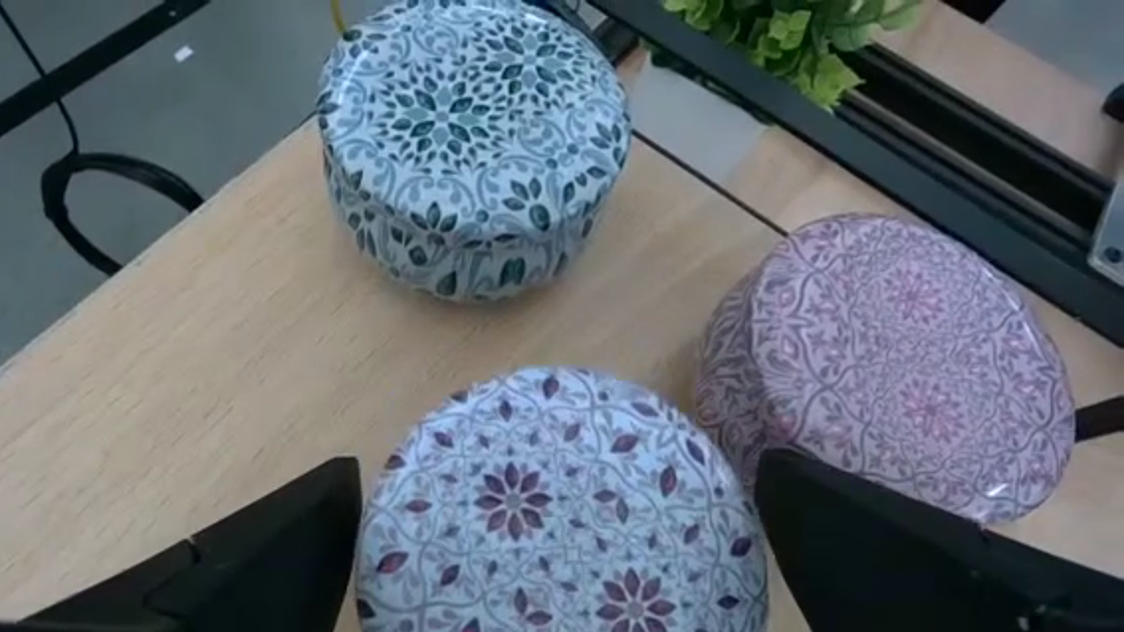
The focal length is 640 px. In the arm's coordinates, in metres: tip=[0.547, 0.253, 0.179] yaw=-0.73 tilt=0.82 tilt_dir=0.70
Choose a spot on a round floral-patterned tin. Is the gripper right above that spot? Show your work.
Round floral-patterned tin: pixel (560, 526)
Where the gripper would land: (554, 474)
Gap right in the image ≈ -0.002 m
Gap up in the image ≈ -0.011 m
Image right, in the arm's axes = (cos(yaw), sin(yaw)) = (cos(-0.73), sin(-0.73)) = (0.745, -0.667)
Image up, in the arm's axes = (-sin(yaw), cos(yaw)) = (0.667, 0.745)
Move = gap right · image right + gap up · image up = -0.002 · (0.745, -0.667) + (-0.011) · (0.667, 0.745) = (-0.009, -0.007) m
Target = tip + move = (0.547, 0.253) + (-0.009, -0.007) = (0.538, 0.246) m
Distance to move = √((-0.009)² + (-0.007)²) = 0.011 m
Lined up (within 0.02 m)? 0.011 < 0.02, so yes
